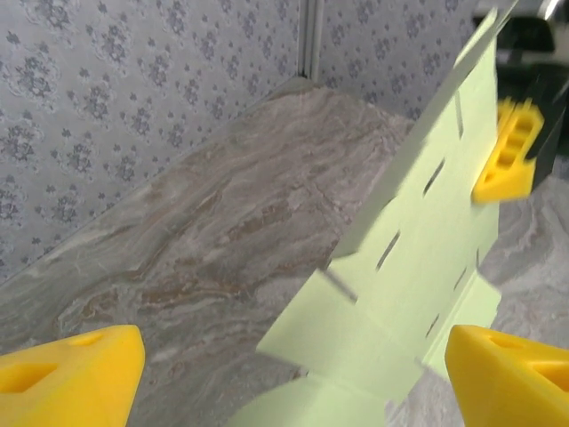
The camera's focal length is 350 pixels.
1. How far is the surface at 271,121 from where the picture was taken? In centimeters, please. Answer in a sentence.
It's about 75.9 centimetres away.
2. So how far away from us is the surface at 451,266 in this picture? In centimeters, please. Tell me briefly.
24.7 centimetres from the camera.
3. distance from camera to the surface at 220,111? In centimeters, please. Tell me briefly.
Approximately 73.8 centimetres.
4. Which one is more in the foreground, the box located at 418,267 or the surface at 335,315? Answer in a sentence.
The surface at 335,315 is in front.
